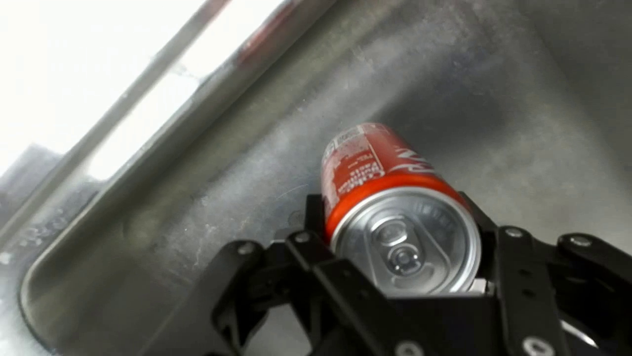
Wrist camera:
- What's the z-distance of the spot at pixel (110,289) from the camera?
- 10.9 inches.
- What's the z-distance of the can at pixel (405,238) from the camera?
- 5.3 inches.
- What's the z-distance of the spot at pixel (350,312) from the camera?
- 3.1 inches.
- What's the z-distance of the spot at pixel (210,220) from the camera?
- 12.6 inches.
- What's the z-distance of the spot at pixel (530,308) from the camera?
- 3.2 inches.
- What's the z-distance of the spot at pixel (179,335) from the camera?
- 3.2 inches.
